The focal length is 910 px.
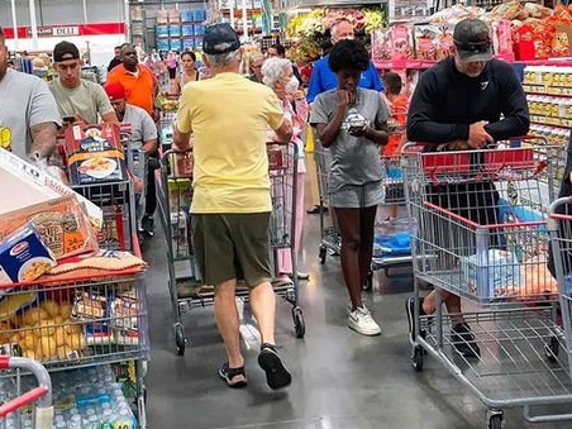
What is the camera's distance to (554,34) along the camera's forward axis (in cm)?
715

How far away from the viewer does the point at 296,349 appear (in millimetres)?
5256

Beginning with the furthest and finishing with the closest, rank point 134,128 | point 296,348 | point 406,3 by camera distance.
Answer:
point 406,3 → point 134,128 → point 296,348

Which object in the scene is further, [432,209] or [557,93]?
[557,93]

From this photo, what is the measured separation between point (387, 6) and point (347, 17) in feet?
2.54

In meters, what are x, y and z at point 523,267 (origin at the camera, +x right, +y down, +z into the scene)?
(1.02, 0.23, 3.93)

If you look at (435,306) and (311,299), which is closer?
(435,306)

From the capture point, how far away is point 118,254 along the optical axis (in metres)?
3.31

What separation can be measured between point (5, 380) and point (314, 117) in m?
2.68

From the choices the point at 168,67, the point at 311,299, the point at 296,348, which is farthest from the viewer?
the point at 168,67

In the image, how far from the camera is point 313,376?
15.7 ft

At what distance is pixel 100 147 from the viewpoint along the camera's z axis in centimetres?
411

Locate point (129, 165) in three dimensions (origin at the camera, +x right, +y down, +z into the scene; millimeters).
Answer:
(-779, -246, 4530)

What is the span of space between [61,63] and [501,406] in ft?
13.7

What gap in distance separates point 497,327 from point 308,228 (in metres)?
3.83

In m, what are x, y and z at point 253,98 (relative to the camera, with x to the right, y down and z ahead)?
(-0.16, -0.57, 4.42)

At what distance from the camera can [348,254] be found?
536 centimetres

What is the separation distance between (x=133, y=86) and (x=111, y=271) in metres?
6.34

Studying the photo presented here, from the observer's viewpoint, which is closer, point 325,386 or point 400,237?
point 325,386

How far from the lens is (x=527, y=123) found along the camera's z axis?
4609 millimetres

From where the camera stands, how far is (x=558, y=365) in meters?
4.62

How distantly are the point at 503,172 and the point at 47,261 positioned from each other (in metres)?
2.46

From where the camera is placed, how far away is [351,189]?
17.6 ft
